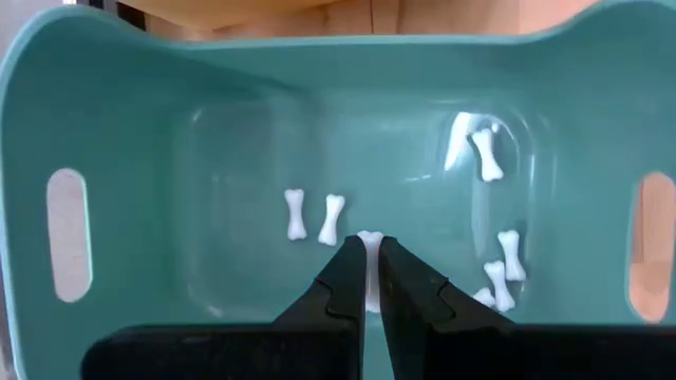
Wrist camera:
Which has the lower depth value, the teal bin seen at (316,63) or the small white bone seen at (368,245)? the small white bone
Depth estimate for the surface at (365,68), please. 13.7 centimeters
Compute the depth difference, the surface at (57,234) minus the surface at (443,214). -5.0 centimeters
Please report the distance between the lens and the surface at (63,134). 11.5 centimeters
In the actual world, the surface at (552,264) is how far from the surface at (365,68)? 12.2 centimeters
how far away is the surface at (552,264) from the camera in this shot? 15.6 centimeters
